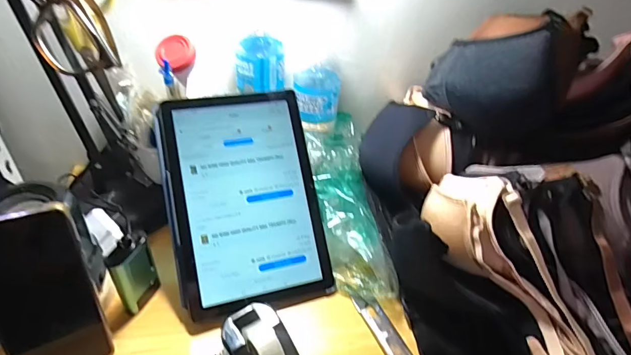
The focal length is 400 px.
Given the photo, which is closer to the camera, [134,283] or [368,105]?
[134,283]

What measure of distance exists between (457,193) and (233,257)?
25.2 centimetres

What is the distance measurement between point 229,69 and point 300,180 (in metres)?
0.176

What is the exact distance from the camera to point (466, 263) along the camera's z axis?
41.5 cm

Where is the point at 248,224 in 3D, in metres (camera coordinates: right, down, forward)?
(-0.073, 0.051, 0.436)

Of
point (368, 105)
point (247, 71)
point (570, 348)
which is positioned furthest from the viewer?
point (368, 105)

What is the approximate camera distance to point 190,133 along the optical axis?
0.433 m

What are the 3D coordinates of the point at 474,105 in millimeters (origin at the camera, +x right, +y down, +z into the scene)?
(169, -77, 433)

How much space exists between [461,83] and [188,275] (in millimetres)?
356

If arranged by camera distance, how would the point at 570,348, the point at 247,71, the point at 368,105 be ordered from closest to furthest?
the point at 570,348 < the point at 247,71 < the point at 368,105

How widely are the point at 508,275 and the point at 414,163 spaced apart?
16.6 centimetres

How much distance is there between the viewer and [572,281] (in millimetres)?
413

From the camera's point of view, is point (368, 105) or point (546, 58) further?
point (368, 105)

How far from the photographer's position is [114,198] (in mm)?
500

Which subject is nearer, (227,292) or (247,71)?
(227,292)

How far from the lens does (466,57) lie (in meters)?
0.442

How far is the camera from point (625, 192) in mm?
413

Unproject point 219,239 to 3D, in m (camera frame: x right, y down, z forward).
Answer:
(-0.101, 0.066, 0.424)

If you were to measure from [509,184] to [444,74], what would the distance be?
156 mm

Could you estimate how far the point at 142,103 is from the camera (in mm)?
482

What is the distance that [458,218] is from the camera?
1.333 feet

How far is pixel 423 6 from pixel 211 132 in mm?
312

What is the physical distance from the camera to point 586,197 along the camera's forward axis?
41.0cm
